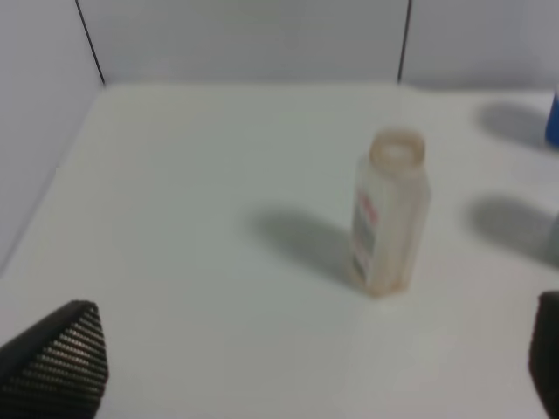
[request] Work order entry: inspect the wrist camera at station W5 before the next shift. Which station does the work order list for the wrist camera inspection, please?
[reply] The work order lists station W5.
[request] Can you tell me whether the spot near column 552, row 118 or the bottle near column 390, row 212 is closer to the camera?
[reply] The bottle.
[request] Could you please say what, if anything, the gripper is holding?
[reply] Nothing
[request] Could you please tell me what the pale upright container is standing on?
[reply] A white surface
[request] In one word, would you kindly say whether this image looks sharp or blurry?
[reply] Blurry
